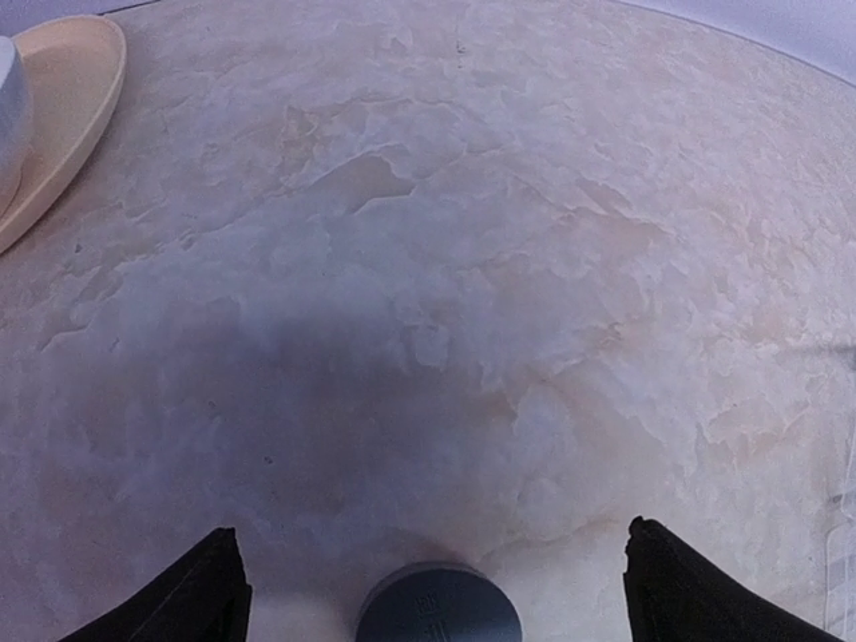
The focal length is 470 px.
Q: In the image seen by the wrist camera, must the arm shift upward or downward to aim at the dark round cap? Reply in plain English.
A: In my own camera frame, to point at the dark round cap I have to go down.
